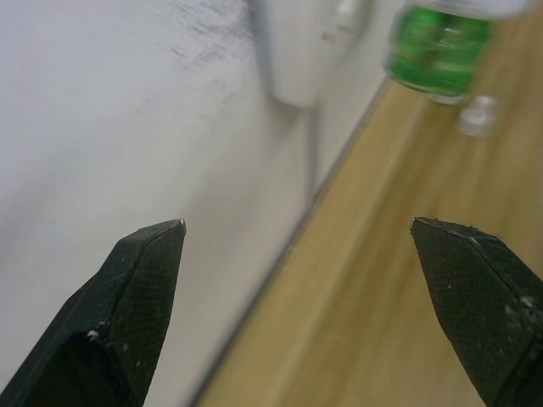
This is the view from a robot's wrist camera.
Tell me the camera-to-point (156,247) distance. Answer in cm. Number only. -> 8.0
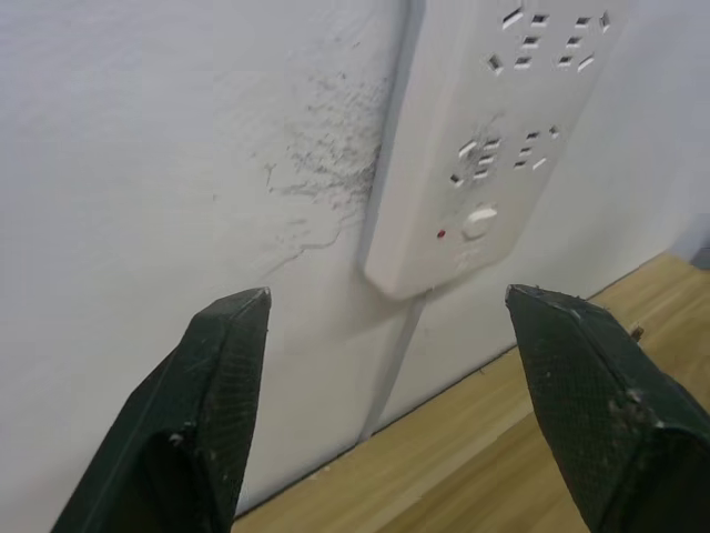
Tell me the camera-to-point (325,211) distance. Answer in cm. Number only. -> 16.6
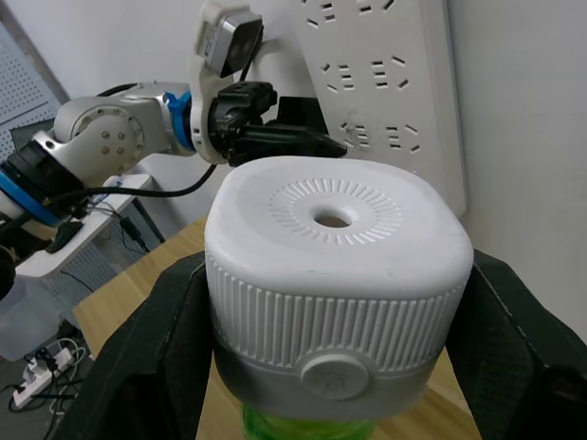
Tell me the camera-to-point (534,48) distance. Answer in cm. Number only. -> 17.1
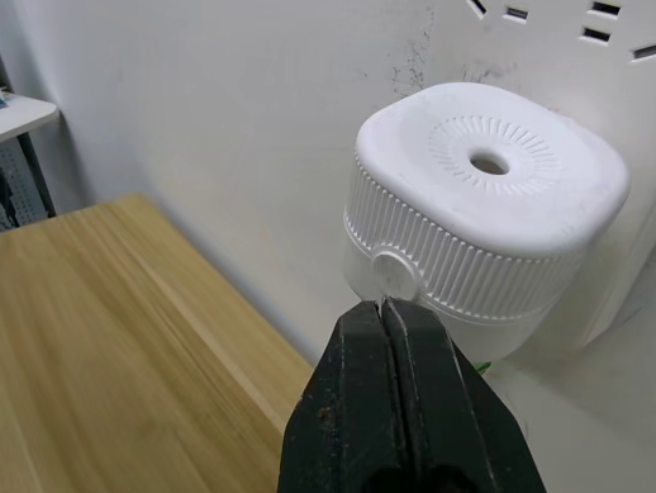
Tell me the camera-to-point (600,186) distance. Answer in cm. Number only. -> 10.6
